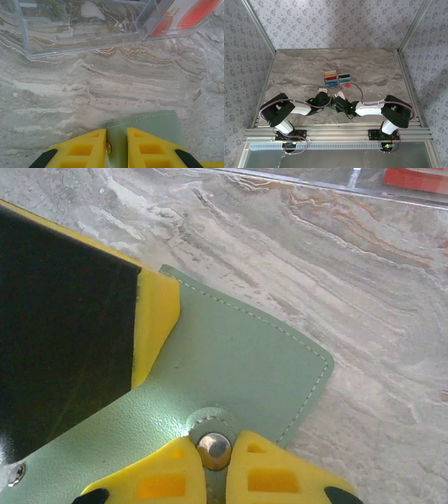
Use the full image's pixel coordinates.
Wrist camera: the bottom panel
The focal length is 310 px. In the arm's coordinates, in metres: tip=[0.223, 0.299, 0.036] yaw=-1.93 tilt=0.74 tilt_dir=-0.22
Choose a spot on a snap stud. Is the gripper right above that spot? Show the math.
Snap stud: at (213, 445)
Where the gripper would land: (223, 449)
Error right in the picture ≈ 0.001 m
Error up in the picture ≈ 0.004 m
Picture right, in the arm's axes = (cos(yaw), sin(yaw)) = (cos(-1.93), sin(-1.93)) = (-0.352, -0.936)
Picture up, in the arm's axes = (-sin(yaw), cos(yaw)) = (0.936, -0.352)
Move = error right · picture right + error up · picture up = 0.001 · (-0.352, -0.936) + 0.004 · (0.936, -0.352) = (0.003, -0.002) m
Goal = tip + move = (0.223, 0.299) + (0.003, -0.002) = (0.226, 0.297) m
Length of the move = √(0.003² + (-0.002)²) = 0.004 m
Lined up (within 0.02 m)? 0.004 < 0.02, so yes
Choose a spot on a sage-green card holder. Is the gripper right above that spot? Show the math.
Sage-green card holder: at (264, 355)
Where the gripper would land: (223, 449)
Error right in the picture ≈ 0.017 m
Error up in the picture ≈ 0.034 m
Picture right, in the arm's axes = (cos(yaw), sin(yaw)) = (cos(-1.93), sin(-1.93)) = (-0.352, -0.936)
Picture up, in the arm's axes = (-sin(yaw), cos(yaw)) = (0.936, -0.352)
Move = error right · picture right + error up · picture up = 0.017 · (-0.352, -0.936) + 0.034 · (0.936, -0.352) = (0.026, -0.028) m
Goal = tip + move = (0.223, 0.299) + (0.026, -0.028) = (0.249, 0.271) m
Length of the move = √(0.026² + (-0.028)²) = 0.038 m
Lined up (within 0.02 m)? 0.038 ≥ 0.02, so no
